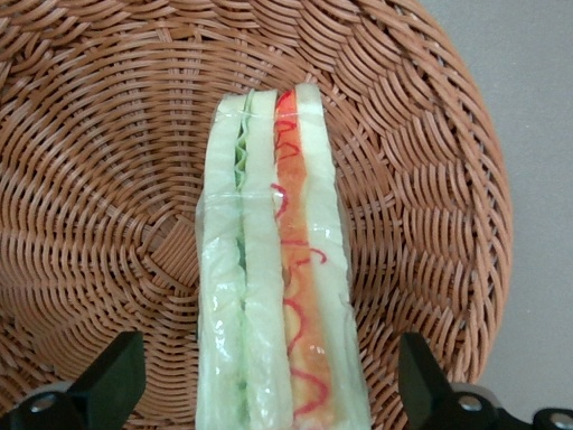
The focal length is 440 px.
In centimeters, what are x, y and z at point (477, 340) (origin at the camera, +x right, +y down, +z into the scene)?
(8.4, 5.6, 18.9)

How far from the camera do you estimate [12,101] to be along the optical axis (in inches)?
8.32

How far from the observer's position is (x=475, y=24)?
0.668 ft

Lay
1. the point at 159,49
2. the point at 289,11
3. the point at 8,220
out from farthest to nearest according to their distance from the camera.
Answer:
the point at 8,220 → the point at 159,49 → the point at 289,11

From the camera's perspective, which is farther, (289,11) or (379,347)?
(379,347)

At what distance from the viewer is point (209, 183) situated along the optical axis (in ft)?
0.541

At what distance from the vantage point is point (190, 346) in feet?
0.780

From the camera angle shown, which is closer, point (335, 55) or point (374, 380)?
point (335, 55)

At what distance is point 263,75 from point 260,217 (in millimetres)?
83

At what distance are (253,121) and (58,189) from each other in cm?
10.9

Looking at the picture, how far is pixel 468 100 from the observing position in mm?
162

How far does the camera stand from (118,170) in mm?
217

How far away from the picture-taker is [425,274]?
0.689 ft

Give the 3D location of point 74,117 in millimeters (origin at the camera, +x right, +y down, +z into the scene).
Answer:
(-101, -47, 209)

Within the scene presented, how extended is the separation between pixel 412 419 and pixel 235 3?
171 mm

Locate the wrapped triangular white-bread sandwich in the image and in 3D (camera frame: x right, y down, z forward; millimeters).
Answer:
(276, 286), at (-3, 22, 139)

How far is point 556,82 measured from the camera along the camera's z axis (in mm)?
209

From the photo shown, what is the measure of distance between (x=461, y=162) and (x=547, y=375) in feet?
0.536
